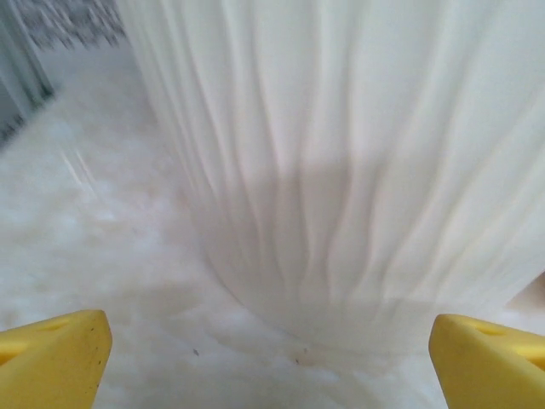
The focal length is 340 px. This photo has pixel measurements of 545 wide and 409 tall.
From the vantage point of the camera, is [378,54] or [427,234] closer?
[378,54]

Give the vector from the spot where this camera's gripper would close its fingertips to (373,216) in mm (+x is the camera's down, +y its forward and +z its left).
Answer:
(-32, 2, -30)

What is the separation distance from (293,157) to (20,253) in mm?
237

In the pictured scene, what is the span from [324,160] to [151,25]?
0.057 m

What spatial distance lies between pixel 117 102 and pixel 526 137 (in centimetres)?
41.5

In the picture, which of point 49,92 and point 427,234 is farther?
point 49,92

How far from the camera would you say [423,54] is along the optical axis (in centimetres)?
6.1

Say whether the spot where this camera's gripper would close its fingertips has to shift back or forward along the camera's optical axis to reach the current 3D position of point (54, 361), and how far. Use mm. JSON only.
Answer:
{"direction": "back", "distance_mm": 22}

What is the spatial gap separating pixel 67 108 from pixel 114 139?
10.9 centimetres

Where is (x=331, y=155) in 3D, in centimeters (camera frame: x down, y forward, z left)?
(-1.3, 8.4, -1.6)

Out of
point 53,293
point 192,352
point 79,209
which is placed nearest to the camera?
point 192,352

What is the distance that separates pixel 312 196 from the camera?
9.8 cm

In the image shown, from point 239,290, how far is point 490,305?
11.8cm

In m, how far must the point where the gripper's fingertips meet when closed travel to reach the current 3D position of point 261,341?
0.097

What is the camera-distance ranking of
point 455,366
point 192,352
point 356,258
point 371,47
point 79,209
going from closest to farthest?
point 371,47
point 455,366
point 356,258
point 192,352
point 79,209

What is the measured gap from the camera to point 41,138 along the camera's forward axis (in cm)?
34.7

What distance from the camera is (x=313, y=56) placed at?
0.068m

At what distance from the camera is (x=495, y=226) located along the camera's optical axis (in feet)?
0.311

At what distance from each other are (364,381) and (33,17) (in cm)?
53.4

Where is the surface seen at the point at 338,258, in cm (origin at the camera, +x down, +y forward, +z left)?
(1.8, 11.6, -2.5)

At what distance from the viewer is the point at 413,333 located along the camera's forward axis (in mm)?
155

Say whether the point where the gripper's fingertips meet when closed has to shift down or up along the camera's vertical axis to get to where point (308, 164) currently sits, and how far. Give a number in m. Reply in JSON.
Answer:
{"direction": "up", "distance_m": 0.046}

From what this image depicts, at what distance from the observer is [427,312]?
138 mm

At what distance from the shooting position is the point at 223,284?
20.9cm

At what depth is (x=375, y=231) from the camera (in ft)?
0.330

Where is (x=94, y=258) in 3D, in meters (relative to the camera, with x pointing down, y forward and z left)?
(0.035, 0.229, 0.119)

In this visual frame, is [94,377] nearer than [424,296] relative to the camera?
Yes
